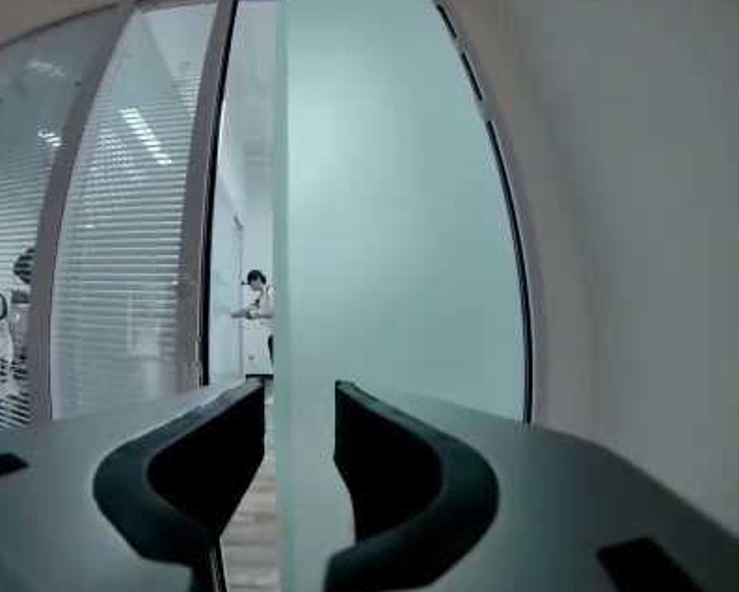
- nearer the camera, the spot at column 531, row 108 or the spot at column 151, row 177: the spot at column 151, row 177
- nearer the camera, the spot at column 129, row 280 or the spot at column 510, row 159: the spot at column 129, row 280
- nearer the camera, the spot at column 168, row 62 or the spot at column 53, row 313: the spot at column 53, row 313
- sensor-to-spot at column 92, row 159 distance: 0.489m
